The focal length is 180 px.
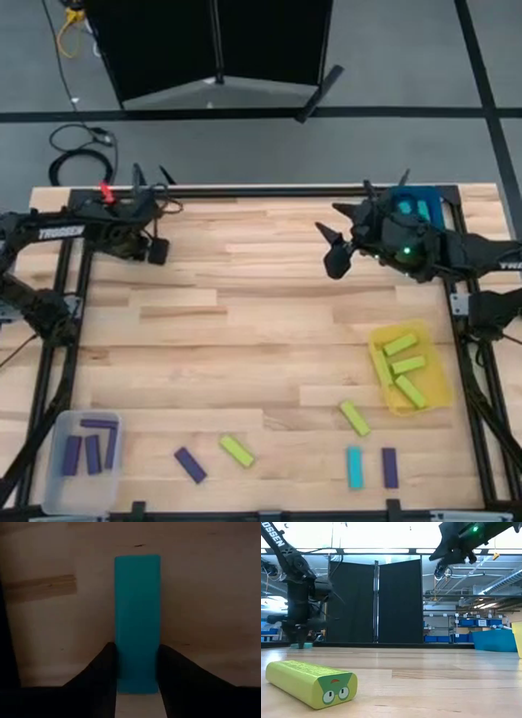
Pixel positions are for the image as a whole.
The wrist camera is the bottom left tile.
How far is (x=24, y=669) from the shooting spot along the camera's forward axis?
105mm

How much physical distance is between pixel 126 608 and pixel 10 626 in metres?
0.072

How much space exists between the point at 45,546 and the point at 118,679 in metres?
0.085

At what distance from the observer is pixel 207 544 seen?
0.303 ft

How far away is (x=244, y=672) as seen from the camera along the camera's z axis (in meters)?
0.100

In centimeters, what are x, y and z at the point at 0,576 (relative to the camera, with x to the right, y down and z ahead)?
(-7.5, -2.5, 9.7)

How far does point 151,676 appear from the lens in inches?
3.55

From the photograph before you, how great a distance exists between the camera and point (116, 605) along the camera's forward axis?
0.087 metres

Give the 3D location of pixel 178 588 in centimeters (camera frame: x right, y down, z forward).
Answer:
(2.5, -1.7, 9.6)

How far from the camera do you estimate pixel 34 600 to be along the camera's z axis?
0.330ft

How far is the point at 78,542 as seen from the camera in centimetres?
9.7

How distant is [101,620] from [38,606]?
1.54 inches

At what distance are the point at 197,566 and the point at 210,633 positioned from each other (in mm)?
37

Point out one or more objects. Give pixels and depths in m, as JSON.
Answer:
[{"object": "cyan block", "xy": [136, 614], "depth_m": 0.087}]

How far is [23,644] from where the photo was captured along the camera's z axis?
4.09 inches
